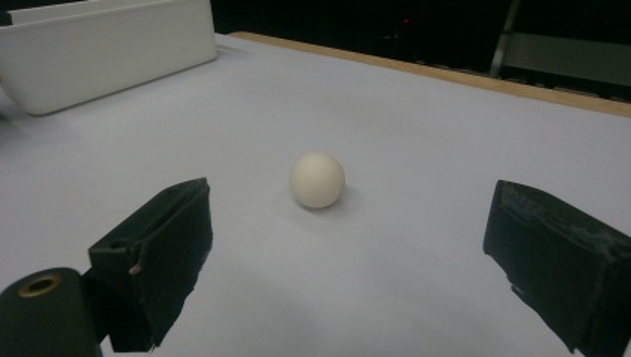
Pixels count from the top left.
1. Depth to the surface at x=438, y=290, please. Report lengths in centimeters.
~18.4 cm.
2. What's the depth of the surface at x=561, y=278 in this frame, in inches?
~2.6 in.
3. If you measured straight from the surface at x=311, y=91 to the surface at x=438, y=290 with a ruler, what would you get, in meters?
~0.296 m.
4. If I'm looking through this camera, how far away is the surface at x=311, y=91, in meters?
~0.411 m.
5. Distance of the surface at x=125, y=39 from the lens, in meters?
~0.397 m.
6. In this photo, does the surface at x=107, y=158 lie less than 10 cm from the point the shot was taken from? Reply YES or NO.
NO.
